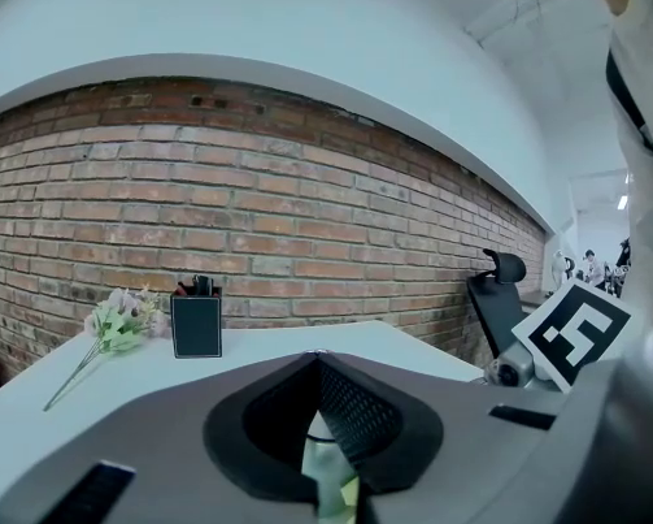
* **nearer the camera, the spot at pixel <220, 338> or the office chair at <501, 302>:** The spot at pixel <220, 338>
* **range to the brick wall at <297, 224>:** 579 mm
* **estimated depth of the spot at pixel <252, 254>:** 535 mm
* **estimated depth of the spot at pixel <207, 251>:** 488 mm
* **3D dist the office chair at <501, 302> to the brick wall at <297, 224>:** 858 mm
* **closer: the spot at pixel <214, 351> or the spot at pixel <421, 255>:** The spot at pixel <214, 351>
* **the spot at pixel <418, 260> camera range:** 773 mm
